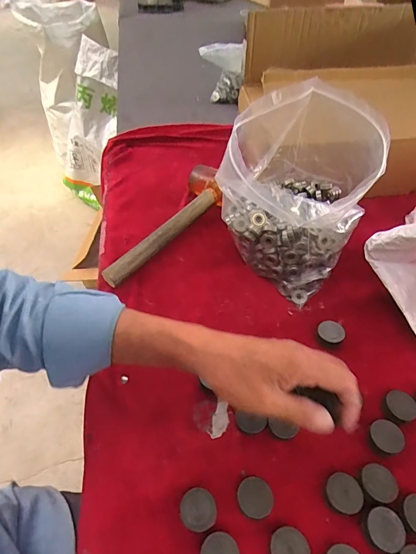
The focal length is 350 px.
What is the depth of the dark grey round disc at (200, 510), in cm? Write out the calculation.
Opposite edges: (198, 487), (198, 533)
Real size: about 4.2 cm
Size in the image = 533 - 487 = 46 px
Distance = focal length * real size / size in the image = 350 * 4.2 / 46 = 32.0 cm
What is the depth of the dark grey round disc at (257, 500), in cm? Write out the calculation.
Opposite edges: (255, 476), (255, 519)
Real size: about 4.0 cm
Size in the image = 519 - 476 = 43 px
Distance = focal length * real size / size in the image = 350 * 4.0 / 43 = 32.6 cm
